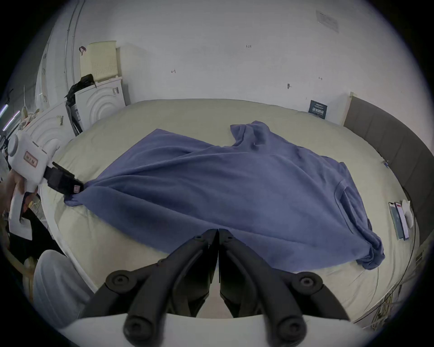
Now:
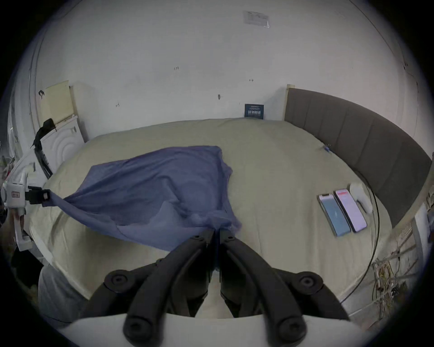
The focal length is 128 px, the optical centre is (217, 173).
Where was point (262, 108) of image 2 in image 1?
[326, 109]
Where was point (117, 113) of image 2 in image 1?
[170, 79]
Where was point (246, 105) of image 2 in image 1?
[312, 101]
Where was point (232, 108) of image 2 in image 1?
[299, 101]
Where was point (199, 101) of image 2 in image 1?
[267, 85]
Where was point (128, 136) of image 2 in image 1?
[187, 103]
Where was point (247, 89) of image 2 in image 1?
[315, 86]
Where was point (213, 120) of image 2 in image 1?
[282, 108]
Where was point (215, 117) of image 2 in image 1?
[280, 105]
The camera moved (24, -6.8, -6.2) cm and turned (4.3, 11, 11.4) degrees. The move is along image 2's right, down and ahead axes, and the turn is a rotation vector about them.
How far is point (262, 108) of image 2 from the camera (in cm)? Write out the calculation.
Match in image 1: (326, 109)
Lens distortion: too large to triangulate
Depth ≈ 100.1 cm
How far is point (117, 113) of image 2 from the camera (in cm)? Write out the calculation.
Match in image 1: (170, 79)
Lens distortion: too large to triangulate
Depth ≈ 91.6 cm
